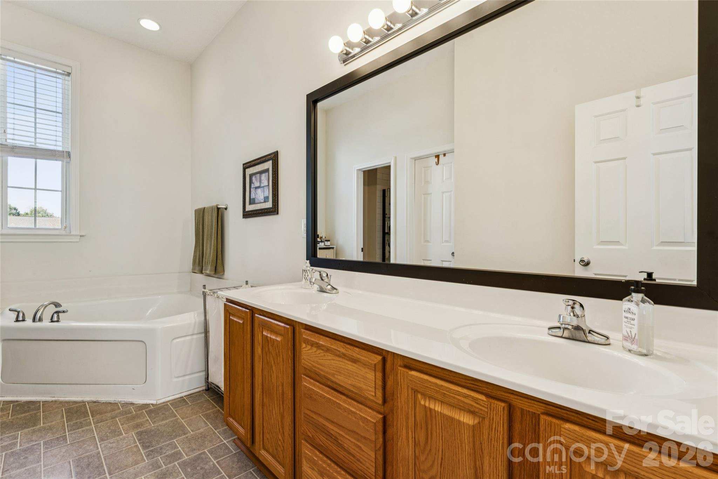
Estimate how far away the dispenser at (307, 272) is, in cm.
177.6
